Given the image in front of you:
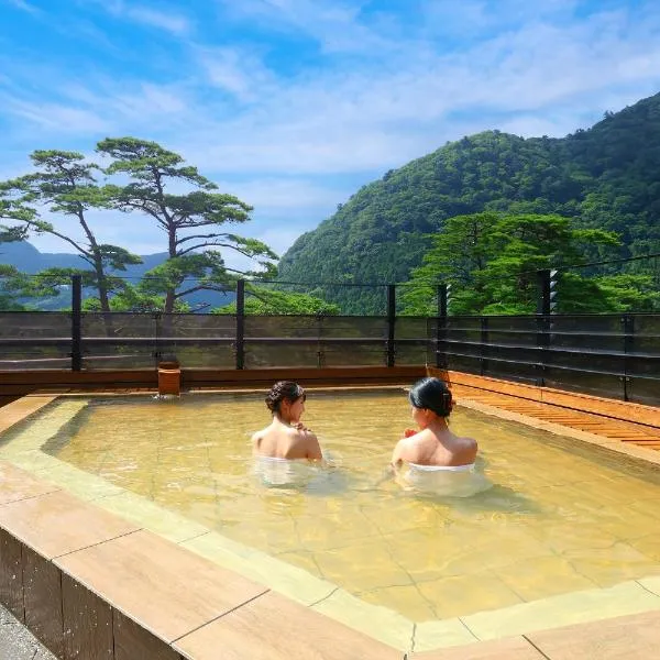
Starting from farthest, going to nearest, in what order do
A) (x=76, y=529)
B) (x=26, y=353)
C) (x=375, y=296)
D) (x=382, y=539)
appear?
(x=375, y=296)
(x=26, y=353)
(x=382, y=539)
(x=76, y=529)

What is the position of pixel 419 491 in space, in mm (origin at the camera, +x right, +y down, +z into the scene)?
(667, 1199, 4254)

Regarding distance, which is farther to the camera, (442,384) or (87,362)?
(87,362)

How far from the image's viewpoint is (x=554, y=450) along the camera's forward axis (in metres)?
5.70

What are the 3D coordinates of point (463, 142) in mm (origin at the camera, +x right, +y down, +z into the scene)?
(17409, -24430, 74500)

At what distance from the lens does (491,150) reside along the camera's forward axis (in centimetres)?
7006

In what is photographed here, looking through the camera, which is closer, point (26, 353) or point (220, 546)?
point (220, 546)

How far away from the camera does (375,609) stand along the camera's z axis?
7.04 feet

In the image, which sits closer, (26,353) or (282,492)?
(282,492)

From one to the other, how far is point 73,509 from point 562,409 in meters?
6.55

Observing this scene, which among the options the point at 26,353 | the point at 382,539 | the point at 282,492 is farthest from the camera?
the point at 26,353

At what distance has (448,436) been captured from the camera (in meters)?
4.39

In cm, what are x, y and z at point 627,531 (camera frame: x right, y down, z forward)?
(185, 125, 355)

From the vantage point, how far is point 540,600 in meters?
2.43

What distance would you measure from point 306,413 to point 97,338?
4.17 m

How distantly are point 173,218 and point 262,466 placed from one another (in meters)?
30.0

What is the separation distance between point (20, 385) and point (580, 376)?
8.43m

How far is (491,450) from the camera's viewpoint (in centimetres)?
573

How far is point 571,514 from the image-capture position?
3865mm

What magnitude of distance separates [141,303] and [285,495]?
27479 millimetres

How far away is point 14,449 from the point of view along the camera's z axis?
195 inches

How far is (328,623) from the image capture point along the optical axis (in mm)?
1812

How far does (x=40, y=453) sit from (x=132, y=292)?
87.6 ft
